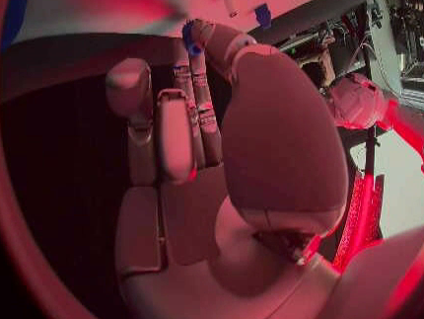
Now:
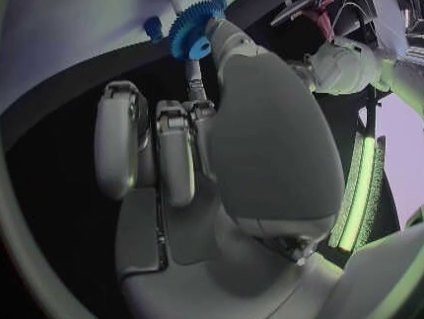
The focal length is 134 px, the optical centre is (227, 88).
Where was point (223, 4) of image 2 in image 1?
[269, 22]
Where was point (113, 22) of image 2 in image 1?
out of view
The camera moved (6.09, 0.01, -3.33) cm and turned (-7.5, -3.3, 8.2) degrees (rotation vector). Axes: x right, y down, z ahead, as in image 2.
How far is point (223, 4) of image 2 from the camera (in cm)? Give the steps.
Match in image 1: (269, 22)
Lens distortion: too large to triangulate
Estimated depth ≈ 19.0 cm
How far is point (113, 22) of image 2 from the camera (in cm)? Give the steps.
Match in image 1: out of view, so can't triangulate
Estimated depth ≈ 10.6 cm
